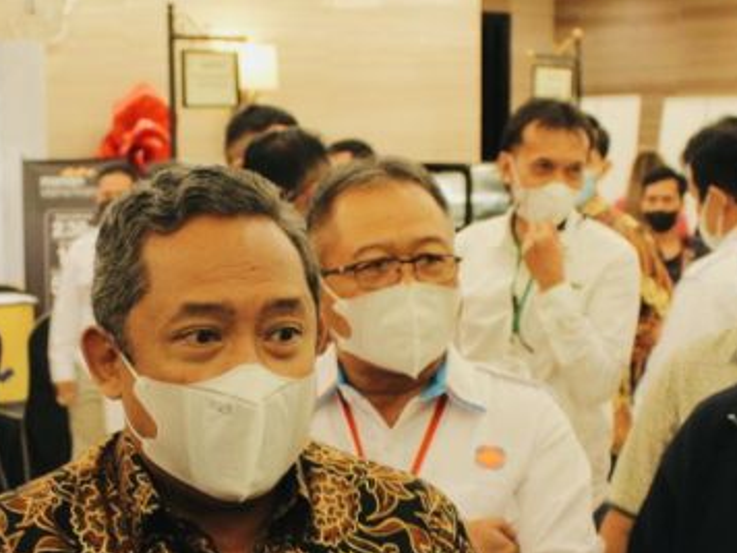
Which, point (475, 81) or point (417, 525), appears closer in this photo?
point (417, 525)

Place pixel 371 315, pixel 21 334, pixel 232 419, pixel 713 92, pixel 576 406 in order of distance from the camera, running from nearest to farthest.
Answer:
pixel 232 419, pixel 371 315, pixel 576 406, pixel 21 334, pixel 713 92

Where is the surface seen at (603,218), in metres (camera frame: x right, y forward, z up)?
(0.86, 5.54, 0.21)

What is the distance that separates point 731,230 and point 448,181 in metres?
5.78

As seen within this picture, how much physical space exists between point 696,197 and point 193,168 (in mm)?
3272

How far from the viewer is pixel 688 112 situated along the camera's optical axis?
15.7m

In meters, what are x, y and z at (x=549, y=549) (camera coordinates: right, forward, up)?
(0.30, 2.46, -0.46)

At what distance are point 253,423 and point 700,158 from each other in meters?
3.14

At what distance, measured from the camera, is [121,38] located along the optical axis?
35.8 ft

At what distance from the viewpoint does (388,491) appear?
1.81 meters

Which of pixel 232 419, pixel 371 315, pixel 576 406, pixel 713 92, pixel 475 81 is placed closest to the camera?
pixel 232 419

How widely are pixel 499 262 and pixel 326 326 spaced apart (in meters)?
1.70

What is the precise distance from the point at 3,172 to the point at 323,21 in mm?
3917

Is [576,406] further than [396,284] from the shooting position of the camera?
Yes

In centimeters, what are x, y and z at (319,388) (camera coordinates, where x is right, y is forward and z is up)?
(-9, 274, -21)

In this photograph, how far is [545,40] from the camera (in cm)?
1800

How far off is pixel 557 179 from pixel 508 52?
41.7 feet

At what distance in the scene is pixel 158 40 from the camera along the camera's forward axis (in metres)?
11.2

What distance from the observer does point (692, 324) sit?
3.78 meters

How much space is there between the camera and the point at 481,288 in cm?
406

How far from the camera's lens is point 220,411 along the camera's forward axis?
177cm

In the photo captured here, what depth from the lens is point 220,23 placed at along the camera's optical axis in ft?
38.1

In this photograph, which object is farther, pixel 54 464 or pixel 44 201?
pixel 44 201
